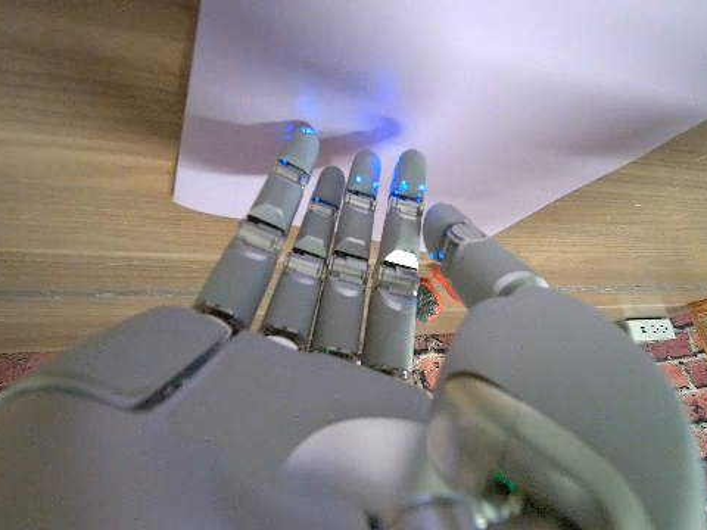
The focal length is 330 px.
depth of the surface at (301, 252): 12.5 cm
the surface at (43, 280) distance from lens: 29.6 cm
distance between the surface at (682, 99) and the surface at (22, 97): 29.7 cm
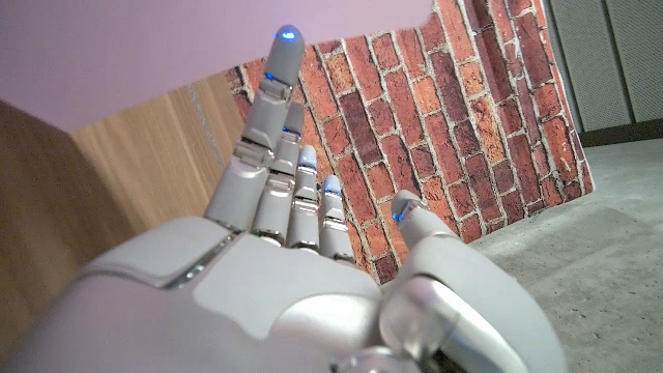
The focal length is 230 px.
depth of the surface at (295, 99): 61.4 cm
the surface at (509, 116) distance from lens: 66.1 cm
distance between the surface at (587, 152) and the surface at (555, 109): 72.8 cm
